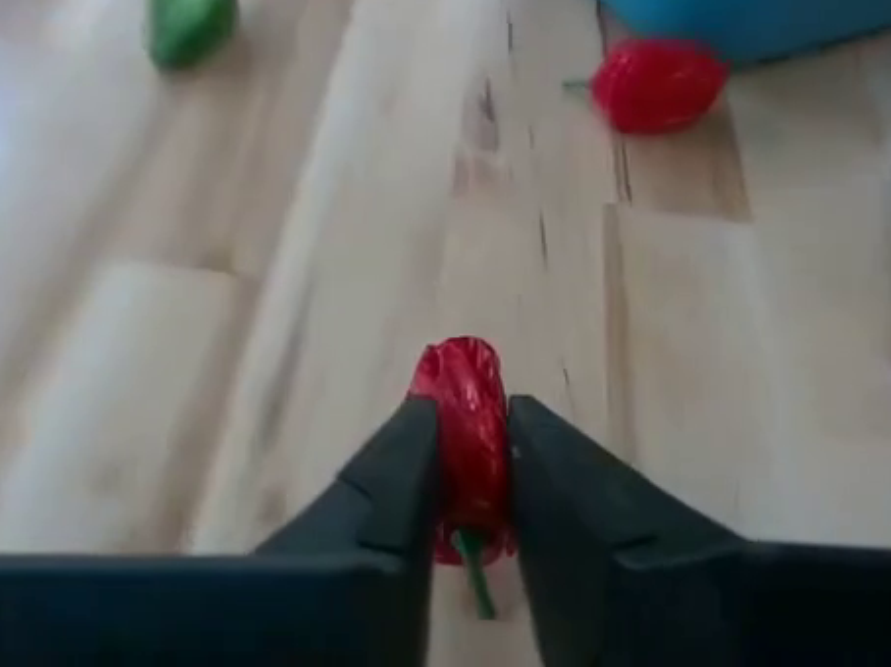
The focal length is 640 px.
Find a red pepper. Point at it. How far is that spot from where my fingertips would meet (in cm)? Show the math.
Where the fingertips would meet: pixel (475, 430), depth ~ 11.0 cm
Red pepper: pixel (658, 81), depth ~ 18.8 cm
Forward = object depth - fingertip depth = 18.8 - 11.0 = 7.8 cm
Right of the fingertips ~ 6.2 cm
Down from the fingertips ~ -9.0 cm
Straight-line distance = sqrt(forward**2 + right**2 + down**2) = sqrt(7.8**2 + 6.2**2 + (-9.0)**2) = 13.4 cm
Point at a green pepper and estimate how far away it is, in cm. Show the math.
Position in the image: (191, 20)
Edge pixels: (150, 15), (238, 15)
Apparent span = 238 - 150 = 88 px
Actual span ~ 2.8 cm
Distance from the camera = focal length * actual span / apparent span = 640 * 2.8 / 88 = 20.4 cm
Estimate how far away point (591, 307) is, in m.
0.164
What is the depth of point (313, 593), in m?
0.035
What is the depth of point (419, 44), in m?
0.219
